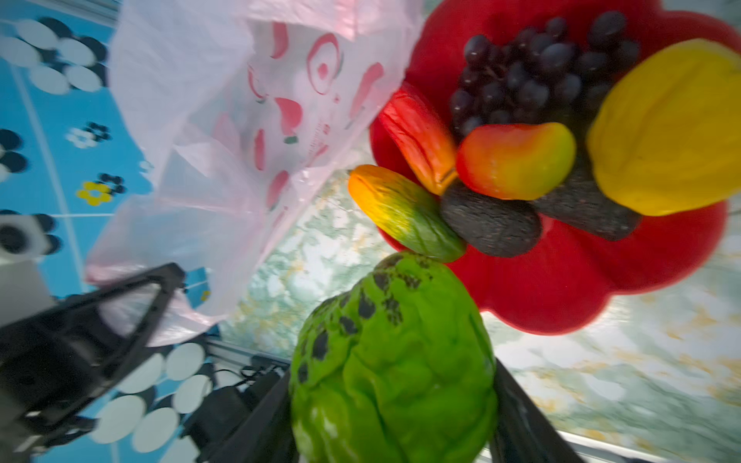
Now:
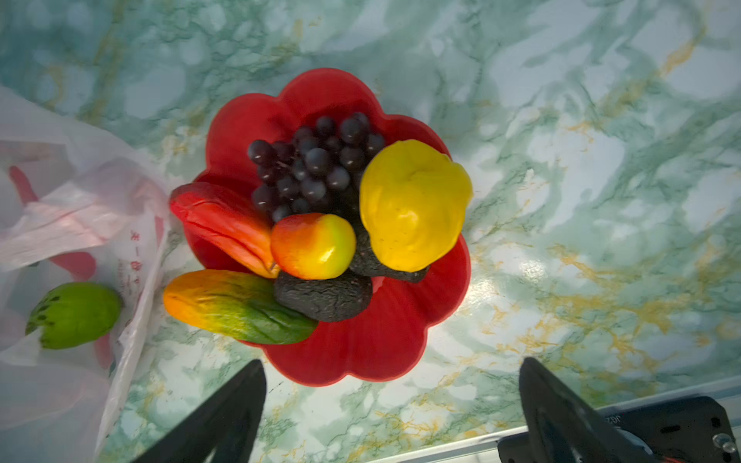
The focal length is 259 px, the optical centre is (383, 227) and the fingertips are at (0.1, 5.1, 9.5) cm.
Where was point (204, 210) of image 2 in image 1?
[402, 104]
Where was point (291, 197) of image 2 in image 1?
[490, 108]
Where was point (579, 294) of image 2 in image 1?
out of view
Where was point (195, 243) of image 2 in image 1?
[377, 139]
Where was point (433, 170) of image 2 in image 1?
out of view
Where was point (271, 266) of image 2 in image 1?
[441, 179]
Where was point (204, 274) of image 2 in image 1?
[380, 169]
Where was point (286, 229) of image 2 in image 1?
[490, 134]
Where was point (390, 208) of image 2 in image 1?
[663, 123]
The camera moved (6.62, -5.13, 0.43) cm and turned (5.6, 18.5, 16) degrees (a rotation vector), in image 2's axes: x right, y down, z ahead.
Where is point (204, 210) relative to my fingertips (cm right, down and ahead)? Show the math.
Same point in image 1: (402, 104)
Lens distortion: small
Without the rotation = (402, 104) rotated by (-5.6, -18.5, -16) degrees = (287, 140)
Disparity in x = 287 - 204 = 83 px
Pixels from centre = 287 - 383 = -96 px
Depth = (focal length × move right - pixels from centre × move ahead) / disparity = (259 × 6.62 - (-96) × 0.43) / 83 = (1714.58 - (-41.28)) / 83 = 1755.86 / 83 = 21.2 cm
Right of the camera = (x - centre x) × depth / focal length = (204 - 383) × 21.2 / 259 = -14.7 cm
Down from the camera = (y - centre y) × depth / focal length = (210 - 227) × 21.2 / 259 = -1.4 cm
Offset = (right, down, depth) - fingertips = (-14.7, -1.4, 21.2) - (0.1, 5.1, 9.5) = (-14.8, -6.5, 11.7) cm
If I closed now, would that point be between the fingertips? no
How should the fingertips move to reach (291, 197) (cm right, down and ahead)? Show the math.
Same point in image 1: (490, 108)
Lens distortion: small
Without the rotation = (490, 108) rotated by (-5.6, -18.5, -16) degrees = (370, 132)
Disparity in x = 370 - 291 = 79 px
Pixels from centre = 370 - 383 = -13 px
Depth = (focal length × move right - pixels from centre × move ahead) / disparity = (259 × 6.62 - (-13) × 0.43) / 79 = (1714.58 - (-5.59)) / 79 = 1720.17 / 79 = 21.8 cm
Right of the camera ≈ -7.7 cm
Down from the camera ≈ -2.3 cm
Offset = (right, down, depth) - fingertips = (-7.7, -2.3, 21.8) - (0.1, 5.1, 9.5) = (-7.8, -7.4, 12.3) cm
If I closed now, would that point be between the fingertips? no
